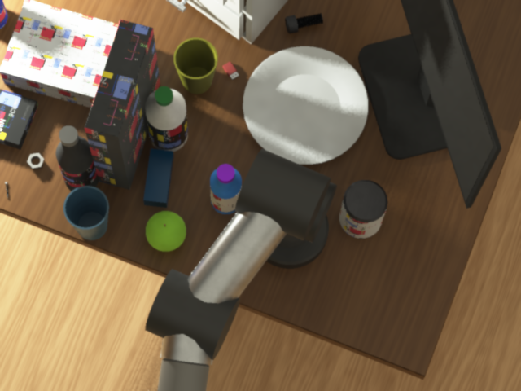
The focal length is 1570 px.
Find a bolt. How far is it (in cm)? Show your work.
Position in the image: (302, 22)
Edges: (285, 25), (321, 17)
Apparent size = √((321 - 285)² + (25 - 17)²) = 37 px
Physical size ≈ 6.7 cm
Distance = focal length · physical size / apparent size = 1570 · 6.7 / 37 = 284.3 cm
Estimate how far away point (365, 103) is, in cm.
274.4
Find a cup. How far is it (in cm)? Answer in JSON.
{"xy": [87, 212], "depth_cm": 269.3}
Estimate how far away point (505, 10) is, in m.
2.820
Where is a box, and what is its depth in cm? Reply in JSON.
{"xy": [123, 104], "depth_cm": 245.4}
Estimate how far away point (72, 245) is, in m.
3.359
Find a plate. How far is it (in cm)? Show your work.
Position in the image: (305, 105)
Edges: (249, 80), (362, 128)
Apparent size = √((362 - 249)² + (128 - 80)²) = 123 px
Physical size ≈ 21.6 cm
Distance = focal length · physical size / apparent size = 1570 · 21.6 / 123 = 275.7 cm
